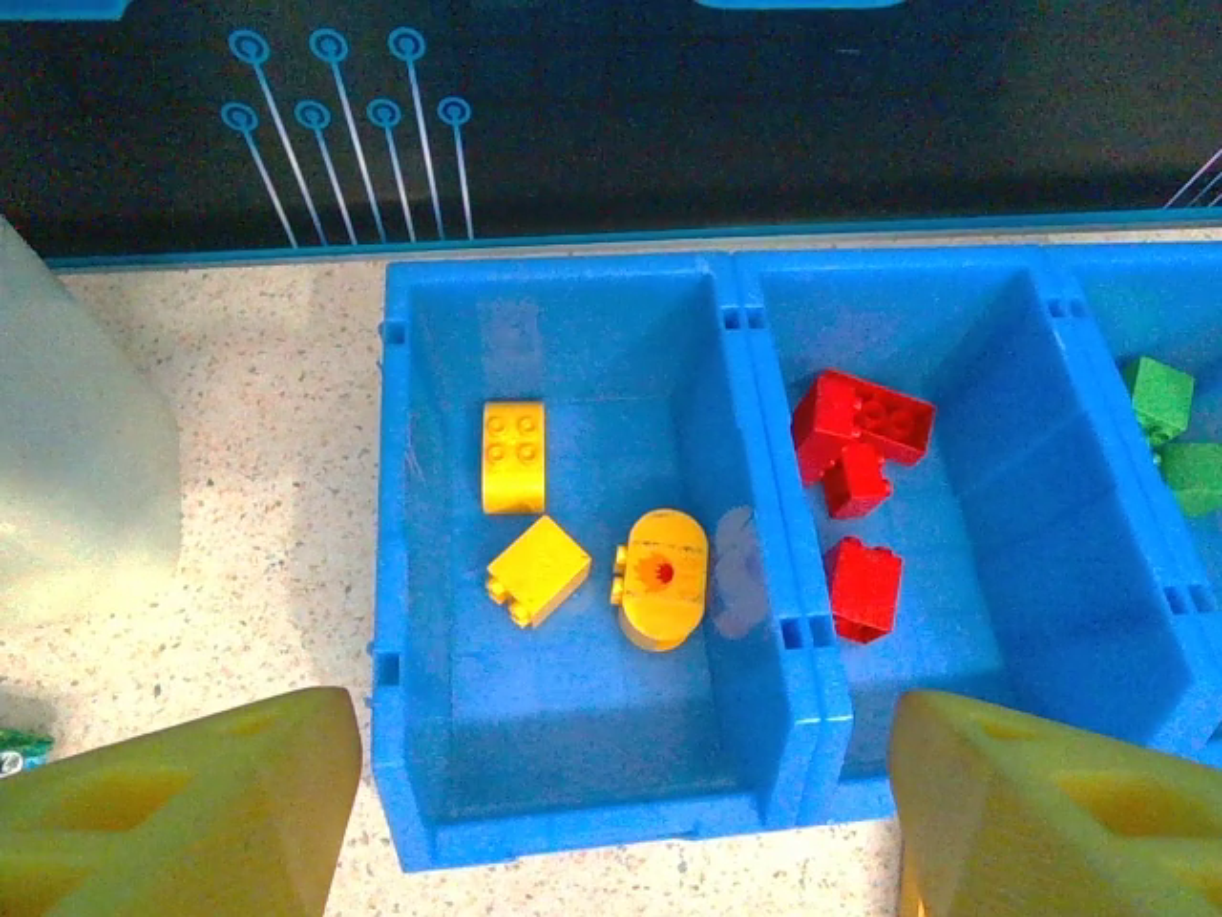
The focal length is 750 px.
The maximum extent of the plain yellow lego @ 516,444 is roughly 6 cm.
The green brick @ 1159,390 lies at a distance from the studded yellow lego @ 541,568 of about 36 cm.
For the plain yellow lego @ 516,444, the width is 3 cm.
